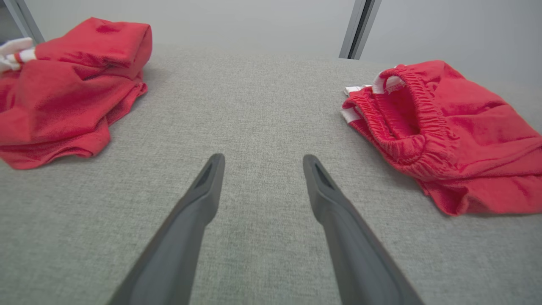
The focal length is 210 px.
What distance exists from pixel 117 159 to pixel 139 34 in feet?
0.45

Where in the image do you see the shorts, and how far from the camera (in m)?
(457, 135), 0.146 m

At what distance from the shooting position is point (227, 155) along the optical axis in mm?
172

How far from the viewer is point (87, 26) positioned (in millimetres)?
213

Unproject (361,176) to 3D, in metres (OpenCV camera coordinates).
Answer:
(0.073, 0.024, 0.165)

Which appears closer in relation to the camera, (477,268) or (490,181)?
(477,268)

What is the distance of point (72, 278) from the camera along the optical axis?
0.11 metres

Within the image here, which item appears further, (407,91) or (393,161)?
(407,91)

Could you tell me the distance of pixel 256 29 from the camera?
2.026 ft

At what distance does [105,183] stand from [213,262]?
9.9 centimetres

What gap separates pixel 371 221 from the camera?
0.464ft

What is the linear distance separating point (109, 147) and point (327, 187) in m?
0.18

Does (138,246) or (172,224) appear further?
(138,246)

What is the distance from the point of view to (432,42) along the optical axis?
622 mm

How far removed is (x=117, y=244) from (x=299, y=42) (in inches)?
26.36

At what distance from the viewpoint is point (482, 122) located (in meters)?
0.16

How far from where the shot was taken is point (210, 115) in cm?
20.9

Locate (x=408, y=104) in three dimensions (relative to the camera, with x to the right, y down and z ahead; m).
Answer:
(0.120, -0.037, 0.178)
